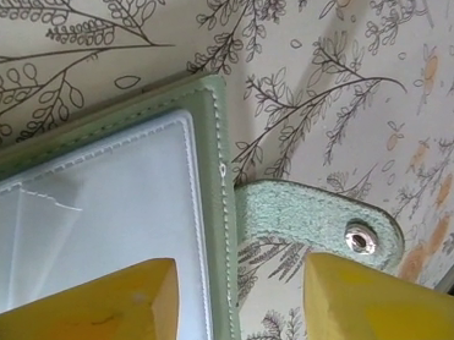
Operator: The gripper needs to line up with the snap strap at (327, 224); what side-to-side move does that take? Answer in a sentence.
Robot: The arm's lateral step to align the jaws with the snap strap at (327, 224) is 0.026 meters to the right.
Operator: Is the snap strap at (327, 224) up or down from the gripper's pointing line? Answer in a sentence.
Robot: In the gripper's frame, the vertical direction toward the snap strap at (327, 224) is down.
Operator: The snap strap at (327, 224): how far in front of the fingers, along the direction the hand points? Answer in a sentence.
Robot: The axial distance from the jaws to the snap strap at (327, 224) is 0.043 meters.
